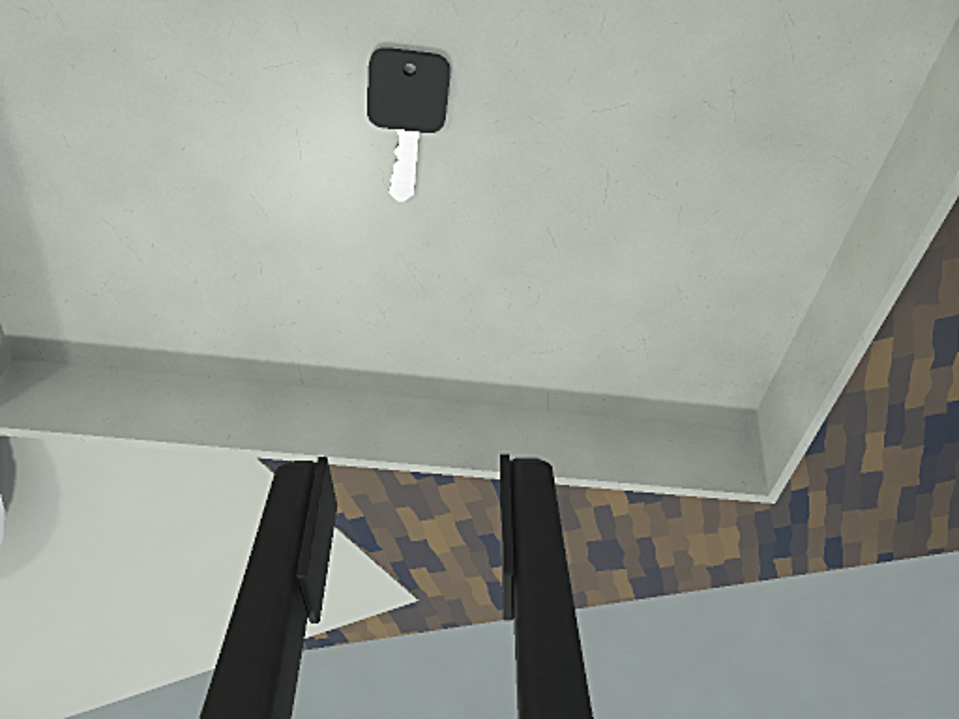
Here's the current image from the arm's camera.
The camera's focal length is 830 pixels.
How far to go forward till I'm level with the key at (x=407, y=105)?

16.6 cm

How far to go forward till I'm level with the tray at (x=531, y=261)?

16.8 cm

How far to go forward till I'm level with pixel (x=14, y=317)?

16.8 cm

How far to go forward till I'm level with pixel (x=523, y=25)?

16.9 cm

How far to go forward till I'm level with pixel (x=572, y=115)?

16.9 cm

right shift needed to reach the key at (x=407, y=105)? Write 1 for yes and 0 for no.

0

